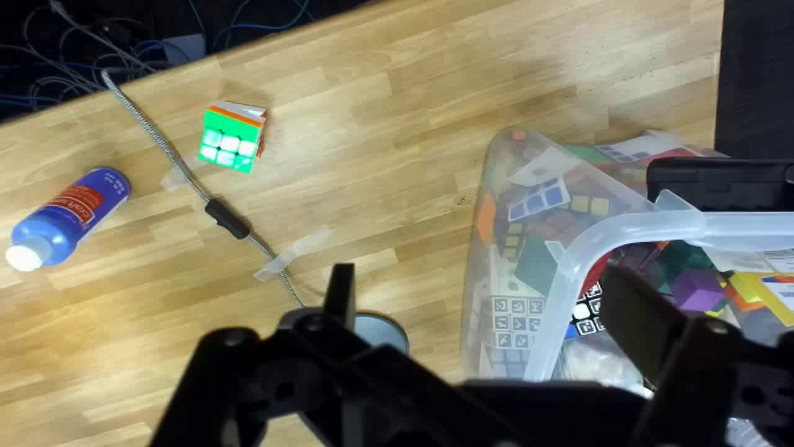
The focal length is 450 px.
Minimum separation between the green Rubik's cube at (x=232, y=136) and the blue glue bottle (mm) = 111
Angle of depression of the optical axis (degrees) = 61
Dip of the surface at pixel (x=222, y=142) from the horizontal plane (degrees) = 6
